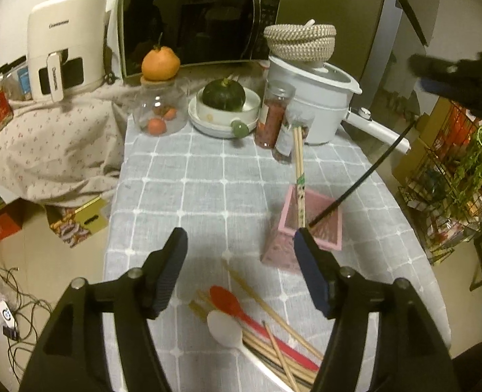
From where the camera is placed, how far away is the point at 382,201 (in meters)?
0.394

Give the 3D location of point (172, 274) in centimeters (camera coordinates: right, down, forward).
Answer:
(-3.2, 3.8, 8.9)

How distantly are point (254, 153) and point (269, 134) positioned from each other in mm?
52

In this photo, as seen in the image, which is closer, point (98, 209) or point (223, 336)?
point (223, 336)

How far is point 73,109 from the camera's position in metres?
0.342

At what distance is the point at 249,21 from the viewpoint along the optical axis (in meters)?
0.413

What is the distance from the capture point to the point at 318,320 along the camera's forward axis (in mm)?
233

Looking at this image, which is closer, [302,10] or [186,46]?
[186,46]

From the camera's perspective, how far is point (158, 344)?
189mm

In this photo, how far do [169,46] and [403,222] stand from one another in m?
0.676

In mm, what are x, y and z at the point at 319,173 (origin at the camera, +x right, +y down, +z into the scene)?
(171, -47, 423)

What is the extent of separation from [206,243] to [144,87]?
1.100 feet

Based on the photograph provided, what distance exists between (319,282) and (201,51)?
0.546 meters

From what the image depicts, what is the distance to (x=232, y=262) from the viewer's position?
279 millimetres

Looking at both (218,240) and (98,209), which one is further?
(98,209)

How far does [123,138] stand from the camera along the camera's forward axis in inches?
18.31

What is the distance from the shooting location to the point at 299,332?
0.221 meters
